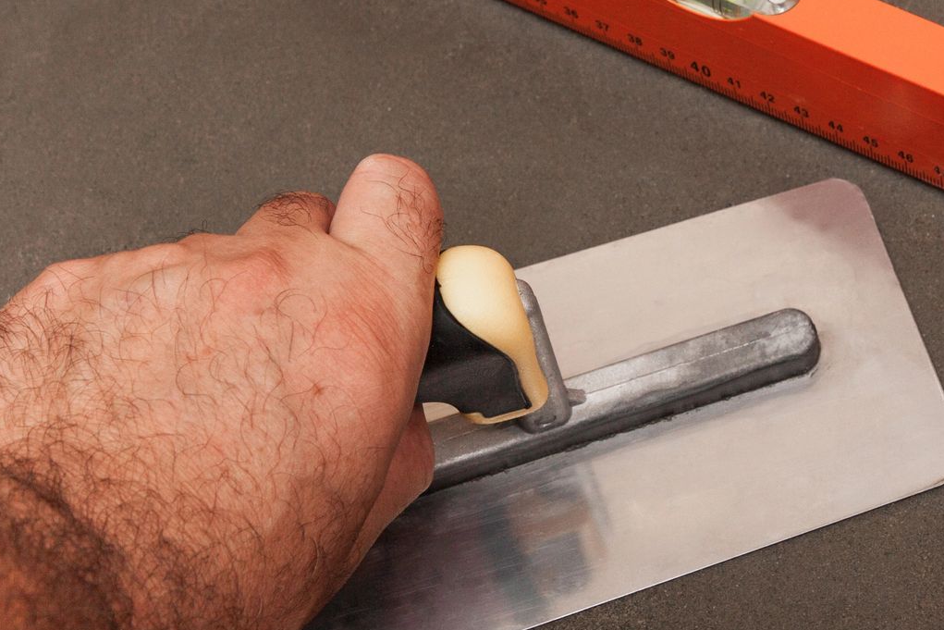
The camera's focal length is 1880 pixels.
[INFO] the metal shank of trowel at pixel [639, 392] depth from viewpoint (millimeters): 442
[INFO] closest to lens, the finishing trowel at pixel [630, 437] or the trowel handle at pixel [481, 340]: trowel handle
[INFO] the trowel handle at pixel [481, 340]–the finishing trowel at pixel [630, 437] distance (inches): 3
